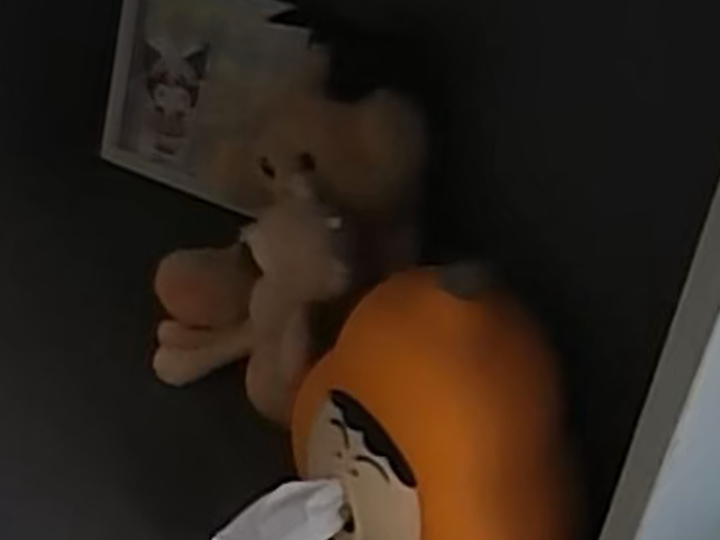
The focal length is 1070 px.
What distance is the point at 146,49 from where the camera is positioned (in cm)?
85.3

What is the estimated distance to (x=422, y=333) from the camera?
0.53 m

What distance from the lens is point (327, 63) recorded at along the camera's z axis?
0.72 meters

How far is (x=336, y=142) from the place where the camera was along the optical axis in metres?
0.64

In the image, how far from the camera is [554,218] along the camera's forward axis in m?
0.63

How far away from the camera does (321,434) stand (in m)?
0.58

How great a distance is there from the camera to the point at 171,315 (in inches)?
29.03

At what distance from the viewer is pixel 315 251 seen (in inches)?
24.72
